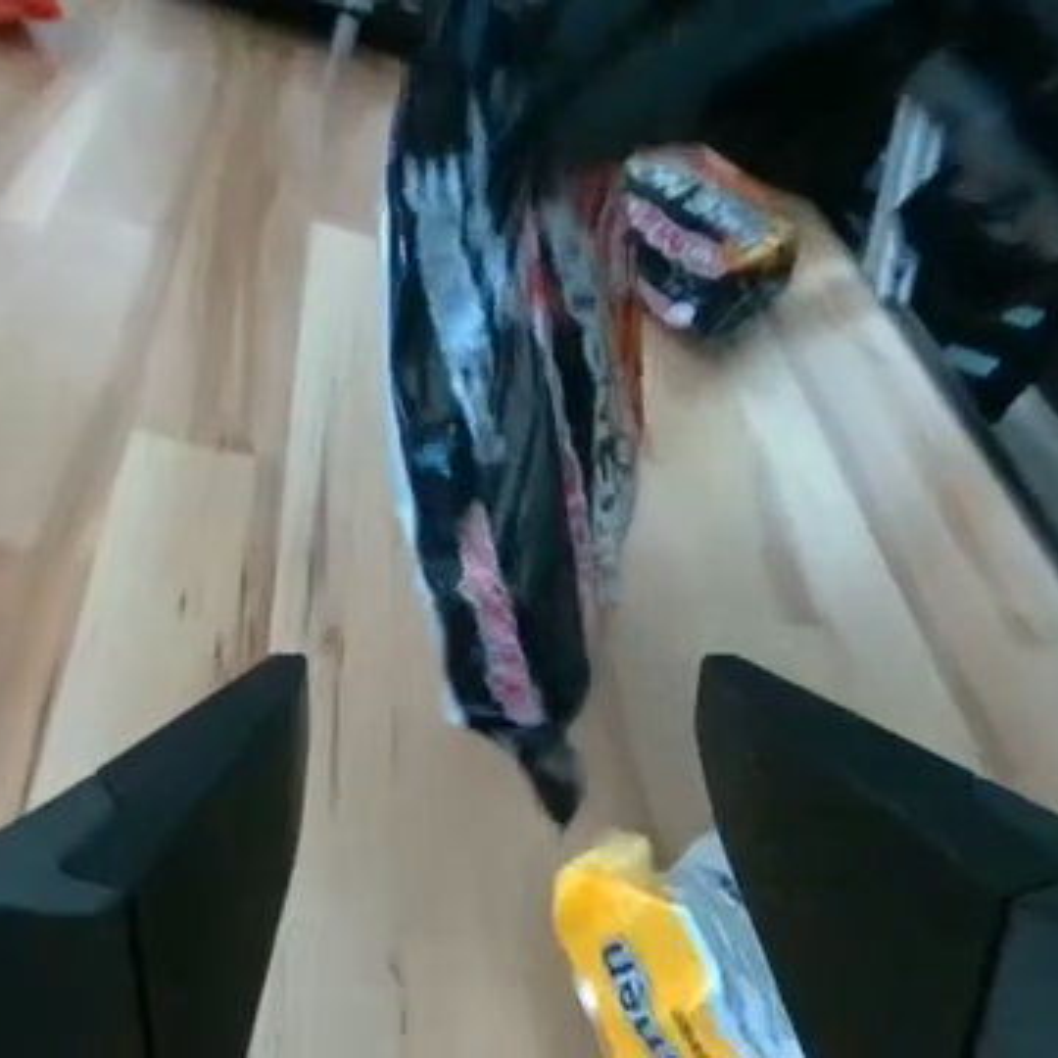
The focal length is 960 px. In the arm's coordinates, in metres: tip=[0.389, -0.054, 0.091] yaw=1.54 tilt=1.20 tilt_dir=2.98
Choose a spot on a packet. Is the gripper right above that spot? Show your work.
Packet: at (674, 983)
Going straight down, the gripper lands at: (311, 1026)
Error right in the image ~ 0.057 m
Error up in the image ~ 0.002 m
Image right, in the arm's axes = (cos(yaw), sin(yaw)) = (cos(1.54), sin(1.54)) = (0.031, 1.000)
Image up, in the arm's axes = (-sin(yaw), cos(yaw)) = (-1.000, 0.031)
Move = error right * image right + error up * image up = 0.057 * (0.031, 1.000) + 0.002 * (-1.000, 0.031) = (0.000, 0.057) m
Target = tip + move = (0.389, -0.054) + (0.000, 0.057) = (0.389, 0.003) m
Length of the move = sqrt(0.000**2 + 0.057**2) = 0.057 m
Lined up (within 0.02 m)? 0.057 >= 0.02, so no
